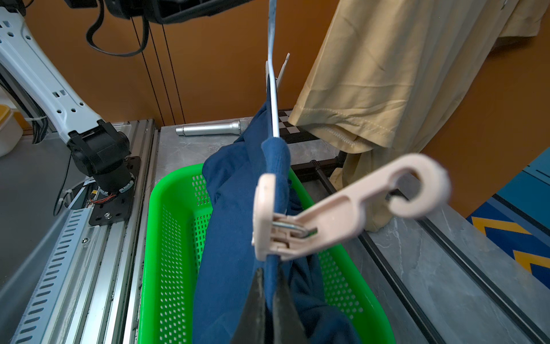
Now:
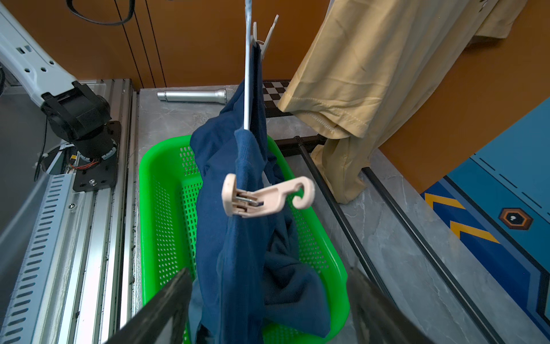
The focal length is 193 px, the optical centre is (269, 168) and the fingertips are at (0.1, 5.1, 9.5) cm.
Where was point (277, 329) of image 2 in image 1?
out of view
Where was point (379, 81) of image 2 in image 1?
[401, 81]
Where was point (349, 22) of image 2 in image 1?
[359, 18]
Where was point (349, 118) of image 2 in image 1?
[371, 127]
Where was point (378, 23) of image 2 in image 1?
[393, 14]
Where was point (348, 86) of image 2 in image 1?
[366, 90]
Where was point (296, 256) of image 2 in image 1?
[321, 296]
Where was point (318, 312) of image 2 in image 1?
out of view
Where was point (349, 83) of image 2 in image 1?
[366, 87]
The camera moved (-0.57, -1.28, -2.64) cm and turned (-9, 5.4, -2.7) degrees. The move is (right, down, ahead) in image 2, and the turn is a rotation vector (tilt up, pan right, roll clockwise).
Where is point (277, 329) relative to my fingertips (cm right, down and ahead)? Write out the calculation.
In image 1: out of view, so can't triangulate
Depth ≈ 25.0 cm
Right of the camera ≈ 1.1 cm
Down from the camera ≈ 19.6 cm
From the fingertips = (right, down, depth) - fingertips = (1.1, 19.6, 25.0) - (0.1, 5.1, 9.5) = (1.0, 14.5, 15.5) cm
Would closing now pinch that exact spot? no
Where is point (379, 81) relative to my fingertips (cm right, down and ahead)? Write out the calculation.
In image 1: (401, 81)
Lens distortion: small
Corrected for the turn = (401, 81) rotated by (9, -5.4, 2.7) degrees = (390, 55)
Disparity in y = 55 - 81 = -26 px
Pixels from centre = 55 - 168 = -113 px
Depth = (focal length * move down - pixels from centre * move ahead) / disparity = (193 * (-1.28) - (-113) * (-2.64)) / (-26) = (-247.04 - 298.32) / (-26) = -545.36 / (-26) = 21.0 cm
Right of the camera ≈ 12.0 cm
Down from the camera ≈ -8.8 cm
From the fingertips = (right, down, depth) - fingertips = (12.0, -8.8, 21.0) - (0.1, 5.1, 9.5) = (11.9, -13.9, 11.5) cm
Would closing now pinch that exact spot? no
